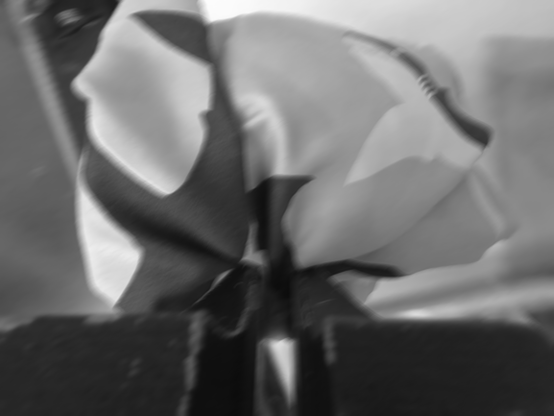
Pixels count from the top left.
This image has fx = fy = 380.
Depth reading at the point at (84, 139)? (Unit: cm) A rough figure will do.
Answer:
47 cm
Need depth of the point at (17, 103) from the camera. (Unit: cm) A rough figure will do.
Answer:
50 cm
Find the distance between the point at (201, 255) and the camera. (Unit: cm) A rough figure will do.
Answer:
10 cm
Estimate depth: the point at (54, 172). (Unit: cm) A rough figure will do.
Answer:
49 cm
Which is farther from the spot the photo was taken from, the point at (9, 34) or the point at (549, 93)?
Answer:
The point at (9, 34)
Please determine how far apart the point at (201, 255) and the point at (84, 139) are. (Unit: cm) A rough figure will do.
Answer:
44 cm
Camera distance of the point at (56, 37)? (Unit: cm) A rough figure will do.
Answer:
46 cm
